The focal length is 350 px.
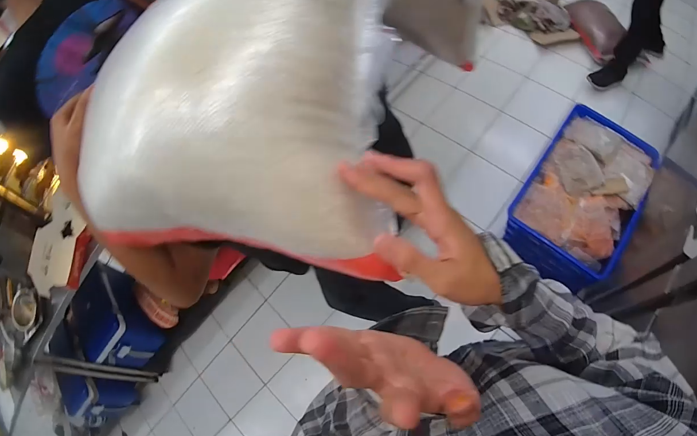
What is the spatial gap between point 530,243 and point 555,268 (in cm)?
14.3

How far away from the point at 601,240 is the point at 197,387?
200.9 cm

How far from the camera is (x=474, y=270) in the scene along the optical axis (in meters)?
0.256

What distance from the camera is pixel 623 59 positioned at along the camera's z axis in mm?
1349

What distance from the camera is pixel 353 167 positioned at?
0.947 ft

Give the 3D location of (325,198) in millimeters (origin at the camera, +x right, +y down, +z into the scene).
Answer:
(-20, -17, 301)

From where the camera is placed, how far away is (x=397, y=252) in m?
0.250

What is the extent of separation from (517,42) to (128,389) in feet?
10.201

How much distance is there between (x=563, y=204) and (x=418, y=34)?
2.608 feet

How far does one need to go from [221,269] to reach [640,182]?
5.666 feet

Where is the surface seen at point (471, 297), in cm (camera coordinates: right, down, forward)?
(9.4, 6.3, 25.5)

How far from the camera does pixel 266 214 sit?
30.0 cm

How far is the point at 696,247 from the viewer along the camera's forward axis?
0.406 meters

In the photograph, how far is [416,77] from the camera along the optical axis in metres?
1.848

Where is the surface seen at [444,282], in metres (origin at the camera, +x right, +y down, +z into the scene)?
(0.070, 0.048, 0.249)

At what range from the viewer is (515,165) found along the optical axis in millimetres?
1579

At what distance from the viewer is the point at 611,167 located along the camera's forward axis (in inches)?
38.99
